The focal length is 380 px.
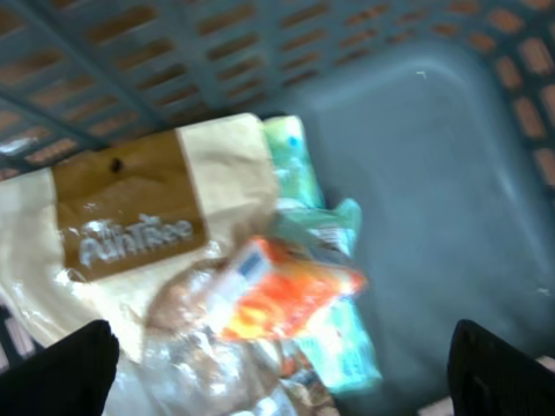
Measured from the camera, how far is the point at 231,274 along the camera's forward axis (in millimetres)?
190

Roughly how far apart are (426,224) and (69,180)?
0.234 meters

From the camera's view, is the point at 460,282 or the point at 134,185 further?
the point at 460,282

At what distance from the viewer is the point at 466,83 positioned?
0.267 meters

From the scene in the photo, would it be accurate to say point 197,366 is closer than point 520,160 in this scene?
Yes

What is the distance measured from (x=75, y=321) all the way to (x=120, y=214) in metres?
0.065

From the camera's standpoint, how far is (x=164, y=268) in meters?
0.197

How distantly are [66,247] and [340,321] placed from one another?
0.173 meters

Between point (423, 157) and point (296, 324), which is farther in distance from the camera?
point (423, 157)

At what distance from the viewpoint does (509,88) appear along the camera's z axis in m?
0.251

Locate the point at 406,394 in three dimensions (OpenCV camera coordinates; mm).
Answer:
(94, 136, 275)

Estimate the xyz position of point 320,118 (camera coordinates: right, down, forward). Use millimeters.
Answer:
(31, -64, 269)

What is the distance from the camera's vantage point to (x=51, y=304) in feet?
0.653

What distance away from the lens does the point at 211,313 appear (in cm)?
19.6

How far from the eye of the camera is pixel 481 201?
276 mm

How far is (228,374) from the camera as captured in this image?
0.220 metres

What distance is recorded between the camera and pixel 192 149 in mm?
204

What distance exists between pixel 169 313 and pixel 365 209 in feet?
0.501

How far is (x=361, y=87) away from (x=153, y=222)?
171mm

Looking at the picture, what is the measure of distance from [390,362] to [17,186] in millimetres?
266

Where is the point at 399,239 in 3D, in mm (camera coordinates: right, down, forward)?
(88, 23, 275)
